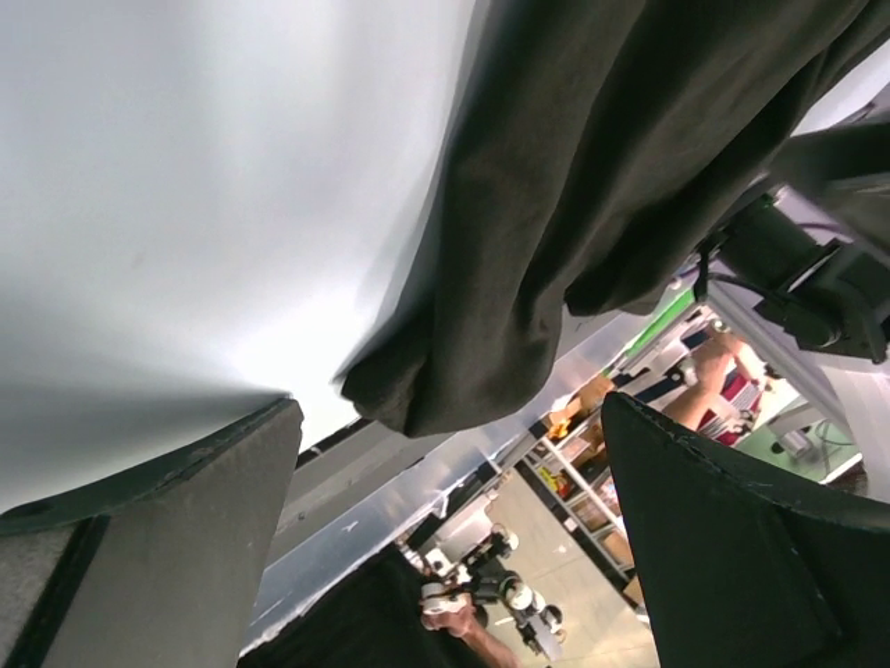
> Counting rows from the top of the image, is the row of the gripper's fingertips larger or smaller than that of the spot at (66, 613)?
The row number is smaller for the gripper's fingertips.
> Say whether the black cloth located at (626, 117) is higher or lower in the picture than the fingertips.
The black cloth located at (626, 117) is higher in the picture.
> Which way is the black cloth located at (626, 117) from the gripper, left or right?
right
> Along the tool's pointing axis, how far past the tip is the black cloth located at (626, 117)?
Still 37 millimetres.
